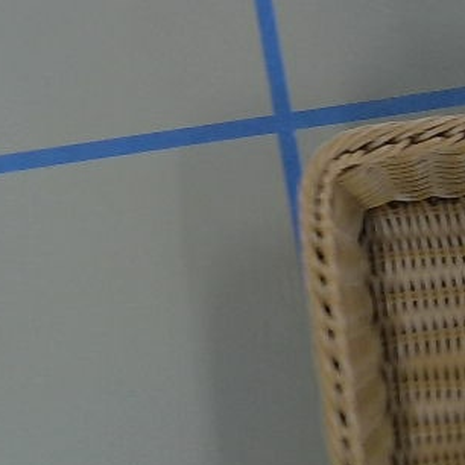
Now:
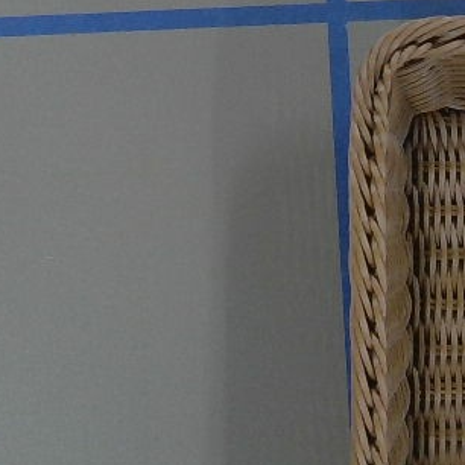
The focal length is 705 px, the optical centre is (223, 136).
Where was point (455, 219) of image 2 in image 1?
[416, 304]
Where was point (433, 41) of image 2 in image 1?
[365, 148]
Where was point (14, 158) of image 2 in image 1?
[1, 289]
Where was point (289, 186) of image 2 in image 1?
[259, 287]
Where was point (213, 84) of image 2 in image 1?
[179, 199]
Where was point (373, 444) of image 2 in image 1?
out of view
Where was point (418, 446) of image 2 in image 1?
out of view
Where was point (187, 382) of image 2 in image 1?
out of view
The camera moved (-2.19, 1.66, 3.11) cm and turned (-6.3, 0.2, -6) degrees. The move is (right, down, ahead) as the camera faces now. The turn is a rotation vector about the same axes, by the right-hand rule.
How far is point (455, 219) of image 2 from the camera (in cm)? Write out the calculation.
Match in image 1: (416, 304)
Lens distortion: small
Without the rotation = (416, 304) rotated by (6.3, -0.2, 6) degrees = (395, 242)
Disparity in x = 395 - 455 = -60 px
Pixels from centre = 395 - 223 = 172 px
Depth = (focal length * move right - pixels from centre * move ahead) / disparity = (705 * (-2.19) - 172 * 3.11) / (-60) = (-1543.95 - 534.92) / (-60) = -2078.87 / (-60) = 34.6 cm
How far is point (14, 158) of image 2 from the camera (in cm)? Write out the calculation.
Match in image 1: (1, 289)
Lens distortion: small
Without the rotation = (1, 289) rotated by (6.3, -0.2, 6) degrees = (-9, 186)
Disparity in y = 186 - 158 = 28 px
Pixels from centre = 186 - 136 = 50 px
Depth = (focal length * move down - pixels from centre * move ahead) / disparity = (705 * 1.66 - 50 * 3.11) / 28 = (1170.3 - 155.5) / 28 = 1014.8 / 28 = 36.2 cm
